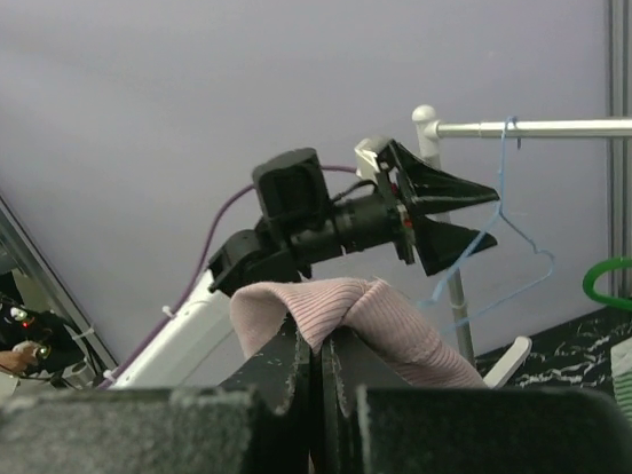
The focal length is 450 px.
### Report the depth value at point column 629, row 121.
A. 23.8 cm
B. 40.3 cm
B

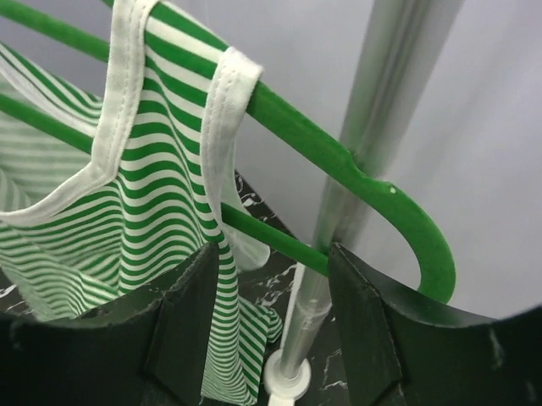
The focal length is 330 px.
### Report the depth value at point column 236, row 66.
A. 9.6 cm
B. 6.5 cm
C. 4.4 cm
A

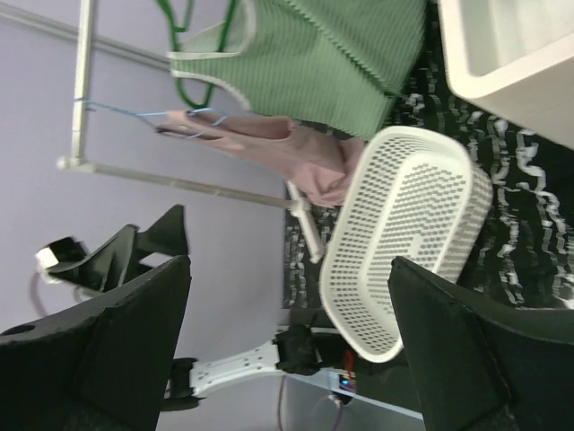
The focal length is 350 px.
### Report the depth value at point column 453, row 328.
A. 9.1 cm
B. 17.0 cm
A

